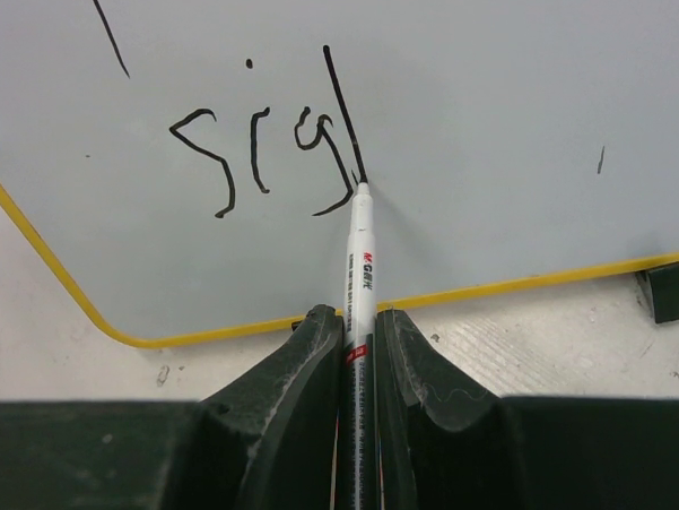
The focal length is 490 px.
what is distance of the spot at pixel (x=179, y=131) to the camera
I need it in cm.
19.4 cm.
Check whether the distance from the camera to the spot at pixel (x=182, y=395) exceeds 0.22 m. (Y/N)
Y.
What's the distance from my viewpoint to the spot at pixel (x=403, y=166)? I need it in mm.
192 mm.
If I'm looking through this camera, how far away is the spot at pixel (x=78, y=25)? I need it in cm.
17.5 cm.
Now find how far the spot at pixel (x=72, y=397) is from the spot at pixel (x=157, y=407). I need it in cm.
30.9 cm.
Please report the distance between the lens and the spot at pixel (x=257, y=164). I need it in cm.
19.9 cm.
